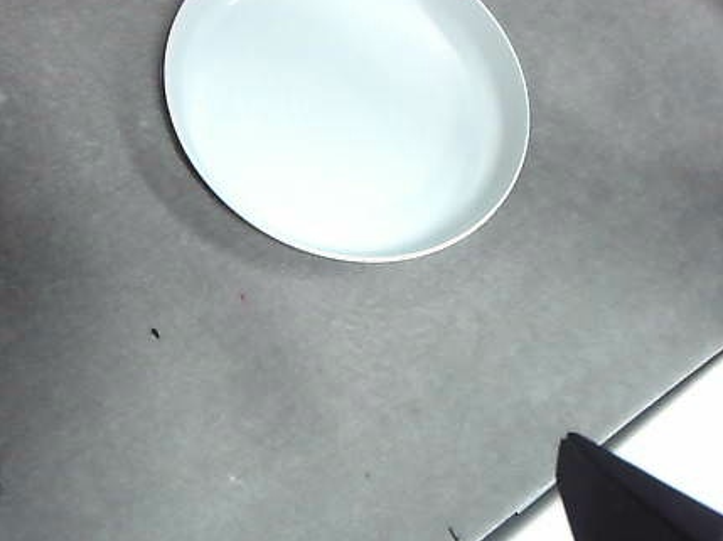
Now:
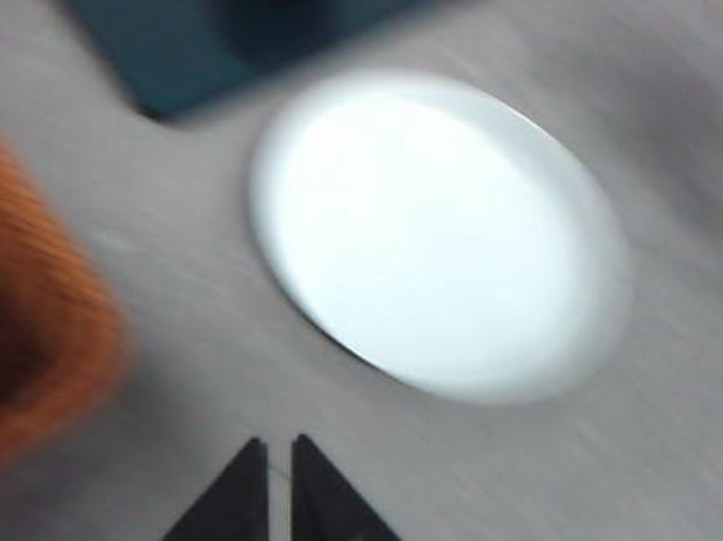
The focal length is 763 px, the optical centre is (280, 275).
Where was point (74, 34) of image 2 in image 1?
out of view
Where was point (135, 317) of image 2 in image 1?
[21, 177]
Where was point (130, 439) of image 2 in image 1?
[13, 304]
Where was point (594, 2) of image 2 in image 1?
out of view
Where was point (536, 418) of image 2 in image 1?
[436, 294]
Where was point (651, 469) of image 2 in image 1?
[543, 346]
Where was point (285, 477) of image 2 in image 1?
[175, 347]
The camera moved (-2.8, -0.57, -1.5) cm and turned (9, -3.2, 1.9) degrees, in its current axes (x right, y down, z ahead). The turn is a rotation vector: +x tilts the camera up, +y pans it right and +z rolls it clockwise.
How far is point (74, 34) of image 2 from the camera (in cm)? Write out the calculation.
Match in image 1: out of view, so can't triangulate
Depth by eye ≈ 45.8 cm
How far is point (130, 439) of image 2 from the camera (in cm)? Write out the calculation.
Match in image 1: (13, 304)
Lens distortion: small
With the camera's turn undone = (13, 304) rotated by (-9, 3.2, -1.9) degrees = (58, 432)
Parallax in x = 58 − 130 = -72 px
Pixels from centre = 58 − 280 = -222 px
Depth = (focal length × move right − pixels from centre × move ahead) / parallax = (763 × (-2.8) − (-222) × (-1.5)) / (-72) = (-2136.4 − 333) / (-72) = -2469.4 / (-72) = 34.3 cm
